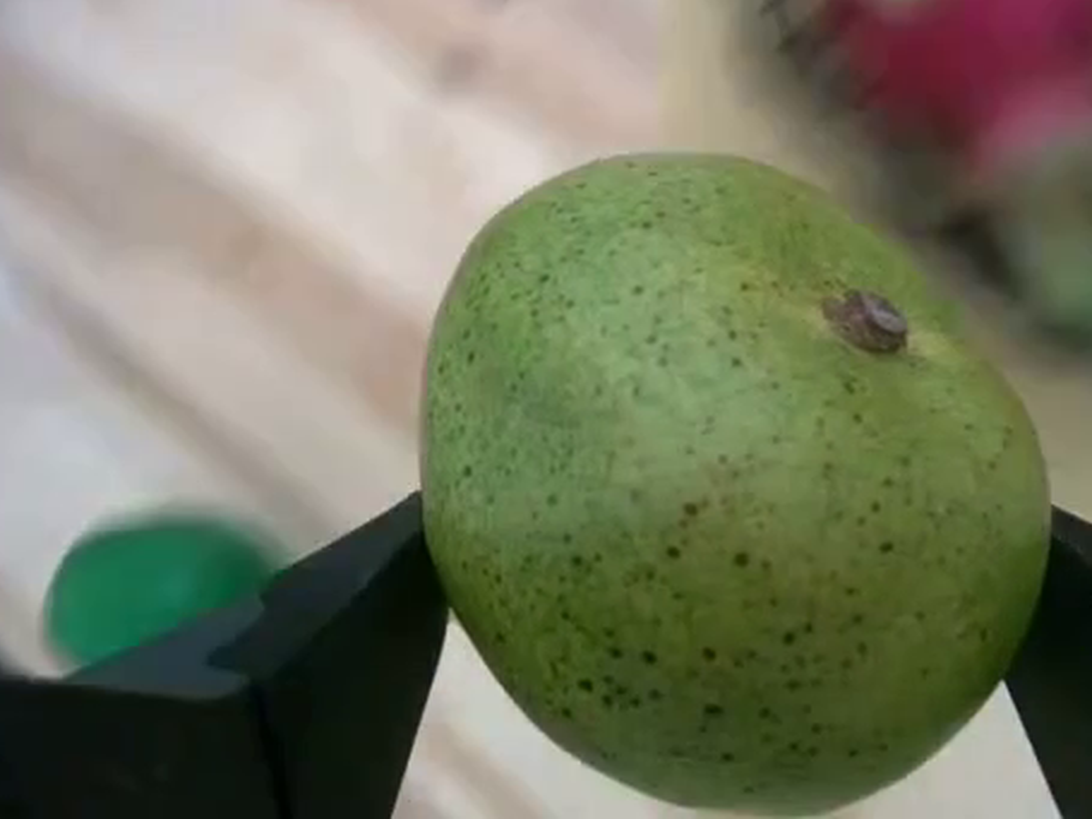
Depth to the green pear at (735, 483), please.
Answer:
About 6.5 cm from the camera.
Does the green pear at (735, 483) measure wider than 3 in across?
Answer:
No
